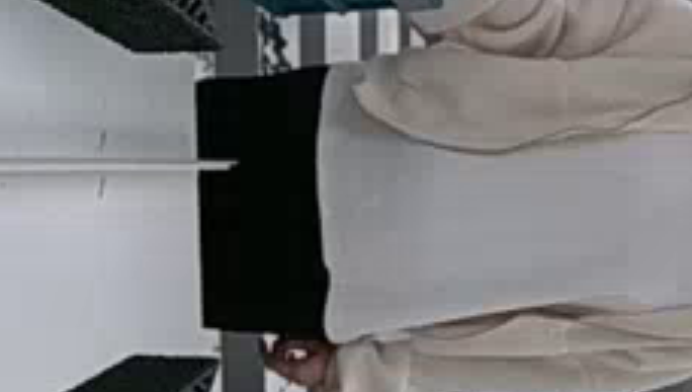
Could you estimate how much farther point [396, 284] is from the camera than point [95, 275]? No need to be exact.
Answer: 25 centimeters.
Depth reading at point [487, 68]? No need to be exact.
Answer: 75 centimeters.
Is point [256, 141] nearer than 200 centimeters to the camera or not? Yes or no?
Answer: Yes.
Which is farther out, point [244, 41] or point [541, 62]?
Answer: Point [244, 41].
